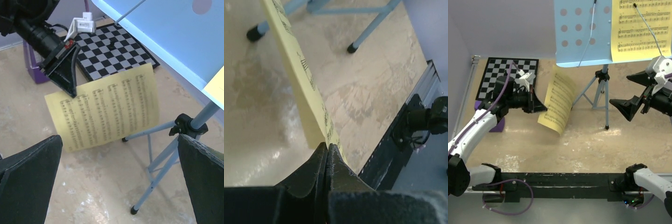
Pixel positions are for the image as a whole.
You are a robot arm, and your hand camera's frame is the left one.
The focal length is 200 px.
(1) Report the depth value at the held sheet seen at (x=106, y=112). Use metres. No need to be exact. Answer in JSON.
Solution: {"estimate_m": 0.54}
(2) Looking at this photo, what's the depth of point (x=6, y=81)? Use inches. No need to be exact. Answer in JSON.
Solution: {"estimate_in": 29}
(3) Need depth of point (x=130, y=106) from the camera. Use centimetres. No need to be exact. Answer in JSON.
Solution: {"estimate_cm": 55}
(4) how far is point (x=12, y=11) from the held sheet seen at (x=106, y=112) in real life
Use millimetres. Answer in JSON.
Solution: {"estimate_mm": 297}
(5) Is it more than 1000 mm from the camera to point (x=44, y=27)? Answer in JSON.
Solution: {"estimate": false}
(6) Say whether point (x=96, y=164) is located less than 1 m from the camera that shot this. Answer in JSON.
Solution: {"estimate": true}
